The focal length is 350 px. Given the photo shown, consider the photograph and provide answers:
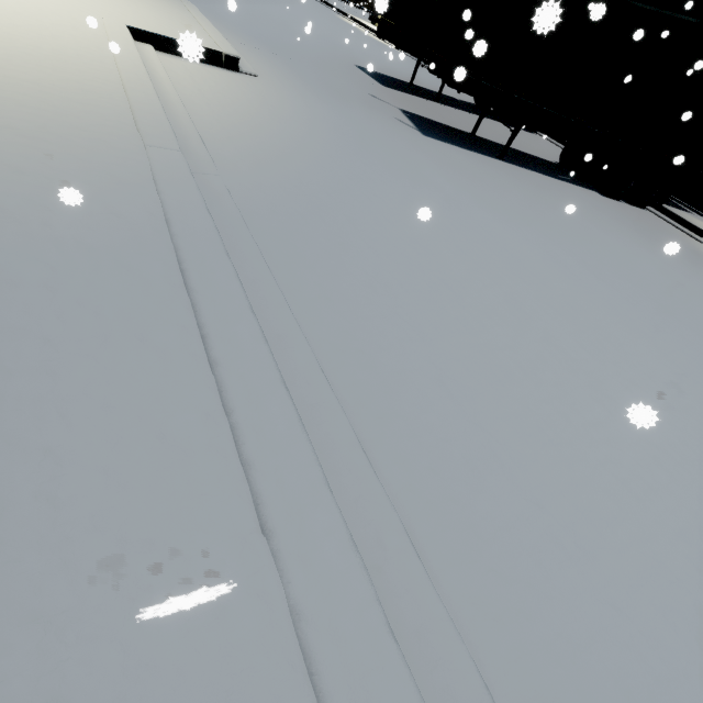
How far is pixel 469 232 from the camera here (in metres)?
5.46

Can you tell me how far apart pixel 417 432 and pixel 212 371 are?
145 centimetres

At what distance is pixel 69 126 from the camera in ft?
10.7

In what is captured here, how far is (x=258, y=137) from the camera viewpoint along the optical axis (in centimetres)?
529

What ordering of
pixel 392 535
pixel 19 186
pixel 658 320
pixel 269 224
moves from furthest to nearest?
pixel 658 320 → pixel 269 224 → pixel 19 186 → pixel 392 535

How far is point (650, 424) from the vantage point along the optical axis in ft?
7.16

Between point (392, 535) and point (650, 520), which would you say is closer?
point (392, 535)

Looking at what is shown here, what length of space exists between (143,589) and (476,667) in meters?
1.51

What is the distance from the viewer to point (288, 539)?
4.98 feet

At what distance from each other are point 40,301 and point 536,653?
3245 mm

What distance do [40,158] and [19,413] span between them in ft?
8.03

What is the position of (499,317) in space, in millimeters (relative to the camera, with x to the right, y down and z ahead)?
(1672, -379, 3979)

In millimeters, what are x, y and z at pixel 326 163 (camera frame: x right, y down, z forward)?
(-385, -2935, 5477)

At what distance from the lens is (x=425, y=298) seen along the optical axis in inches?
148

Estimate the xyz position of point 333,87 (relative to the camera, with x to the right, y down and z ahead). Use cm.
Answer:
(-48, -705, 938)

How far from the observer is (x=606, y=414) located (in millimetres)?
3387

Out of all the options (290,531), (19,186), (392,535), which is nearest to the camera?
(290,531)

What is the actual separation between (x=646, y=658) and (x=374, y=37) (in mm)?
31674

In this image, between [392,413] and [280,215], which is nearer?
[392,413]

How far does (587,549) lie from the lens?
230cm

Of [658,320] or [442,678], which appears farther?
[658,320]

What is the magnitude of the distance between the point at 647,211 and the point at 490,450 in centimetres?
1415

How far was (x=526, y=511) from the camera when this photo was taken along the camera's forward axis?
2.36 metres
